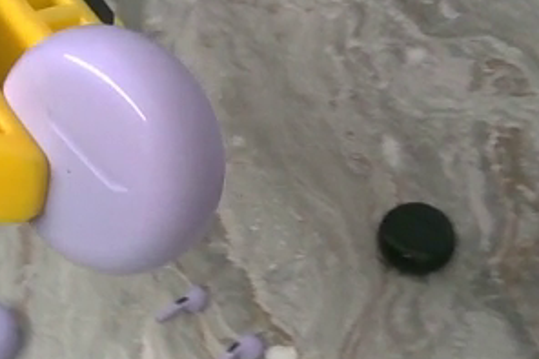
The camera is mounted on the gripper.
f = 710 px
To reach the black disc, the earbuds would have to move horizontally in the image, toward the right.
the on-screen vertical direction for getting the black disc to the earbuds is down
